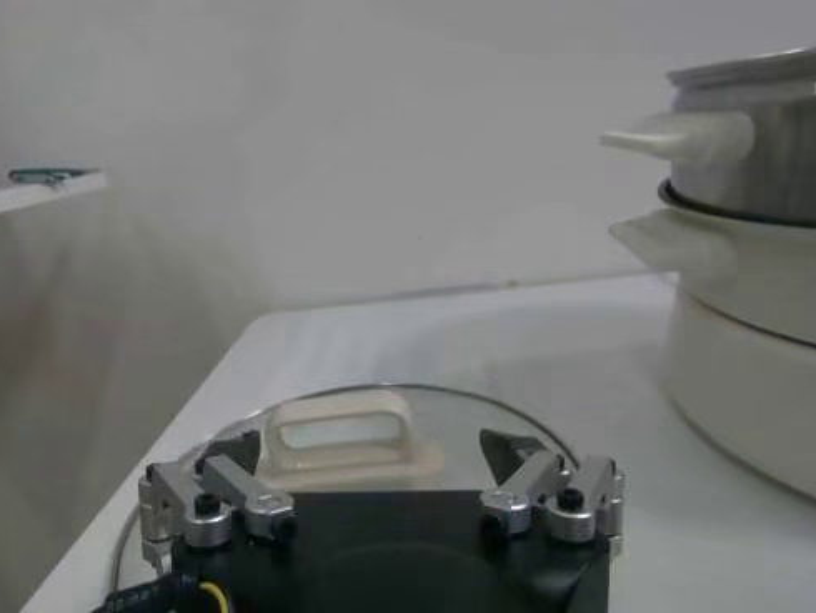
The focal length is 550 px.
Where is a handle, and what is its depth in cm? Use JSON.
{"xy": [701, 139], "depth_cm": 26.1}
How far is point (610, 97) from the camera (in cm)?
58.5
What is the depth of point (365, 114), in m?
0.629
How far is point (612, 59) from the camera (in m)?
0.573
